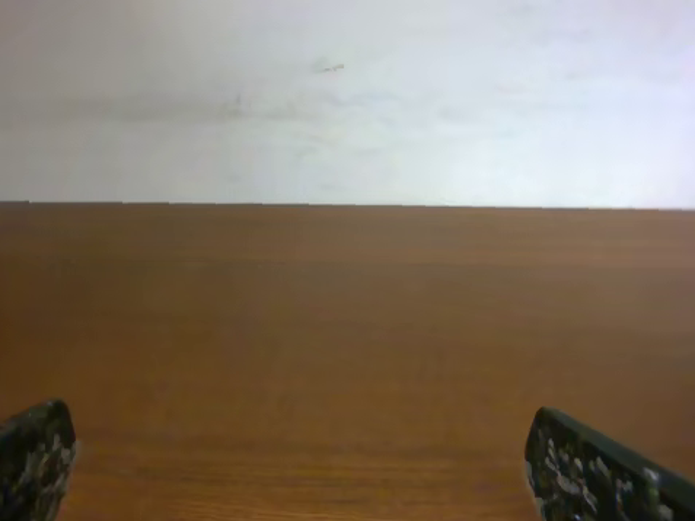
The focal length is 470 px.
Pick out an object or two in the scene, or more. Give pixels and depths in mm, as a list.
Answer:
- white wall (338, 86): 559 mm

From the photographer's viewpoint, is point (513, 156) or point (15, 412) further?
point (513, 156)

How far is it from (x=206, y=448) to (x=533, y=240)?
41.4cm

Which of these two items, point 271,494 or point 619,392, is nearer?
point 271,494

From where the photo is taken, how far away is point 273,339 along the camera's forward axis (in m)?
0.387

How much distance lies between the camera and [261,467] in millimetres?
282

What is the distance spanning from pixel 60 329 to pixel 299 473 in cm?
25.8

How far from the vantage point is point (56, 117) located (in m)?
0.581

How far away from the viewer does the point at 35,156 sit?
60.9cm

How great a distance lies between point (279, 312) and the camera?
0.420 m

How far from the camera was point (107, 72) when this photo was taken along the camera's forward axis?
554 mm

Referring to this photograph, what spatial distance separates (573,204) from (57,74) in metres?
0.668

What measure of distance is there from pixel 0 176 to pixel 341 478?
2.117 feet

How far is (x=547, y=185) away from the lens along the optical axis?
61.2 cm

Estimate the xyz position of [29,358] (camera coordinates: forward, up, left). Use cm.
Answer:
(35.8, -7.9, 25.5)

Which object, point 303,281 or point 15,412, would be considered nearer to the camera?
point 15,412

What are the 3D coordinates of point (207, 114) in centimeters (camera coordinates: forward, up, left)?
(57.7, 18.3, 17.5)

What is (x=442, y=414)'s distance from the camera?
324 millimetres
